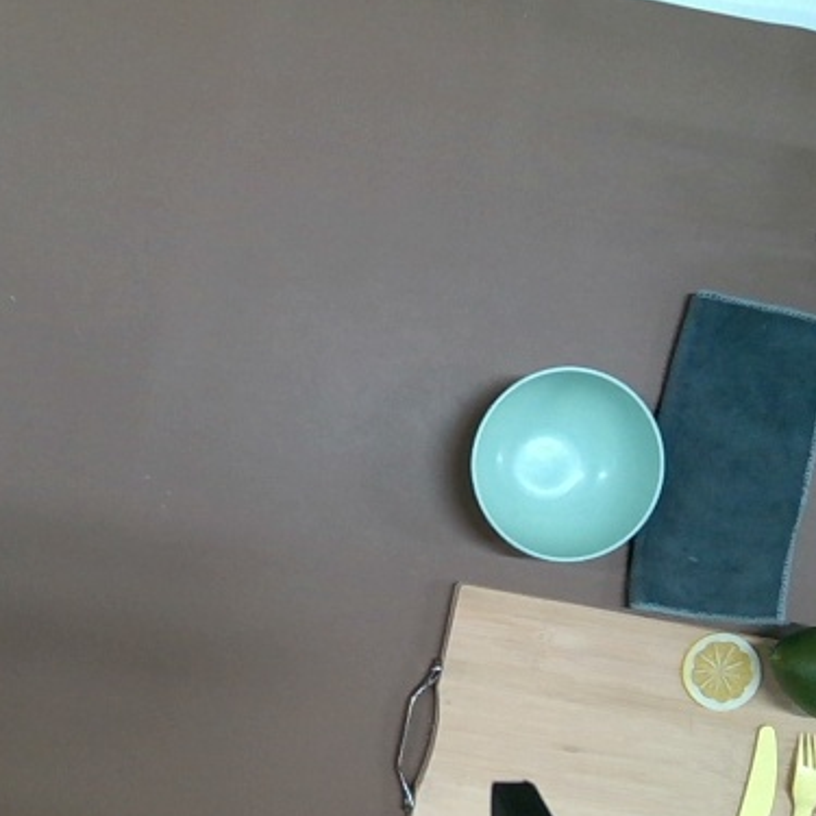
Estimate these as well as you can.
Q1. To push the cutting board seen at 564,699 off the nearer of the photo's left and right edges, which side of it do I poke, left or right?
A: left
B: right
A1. A: left

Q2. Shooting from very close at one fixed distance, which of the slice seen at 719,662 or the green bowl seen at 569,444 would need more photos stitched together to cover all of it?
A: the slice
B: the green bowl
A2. B: the green bowl

